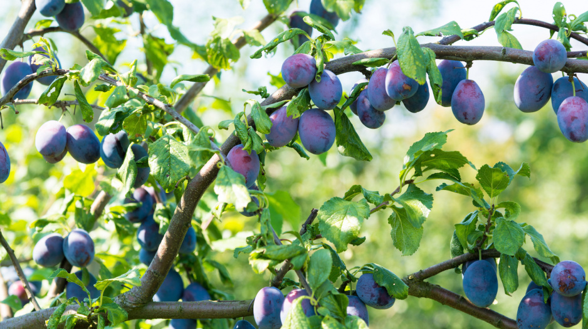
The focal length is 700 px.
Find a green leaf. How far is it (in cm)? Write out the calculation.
Position in the image: (411, 56)
Edge pixels: (402, 28), (420, 84)
Span in the image = sqrt((420 - 402)^2 + (84 - 28)^2) = 59 px
Actual span ≈ 4.9 cm
Depth = focal length * actual span / span in the image = 700 * 4.9 / 59 = 58.1 cm
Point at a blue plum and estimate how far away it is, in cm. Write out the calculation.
Position in the image: (481, 283)
Edge pixels: (479, 261), (482, 306)
Span in the image = sqrt((482 - 479)^2 + (306 - 261)^2) = 45 px
Actual span ≈ 4.6 cm
Depth = focal length * actual span / span in the image = 700 * 4.6 / 45 = 71.6 cm
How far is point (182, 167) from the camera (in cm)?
63.9
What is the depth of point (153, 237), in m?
0.885
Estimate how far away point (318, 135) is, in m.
0.624
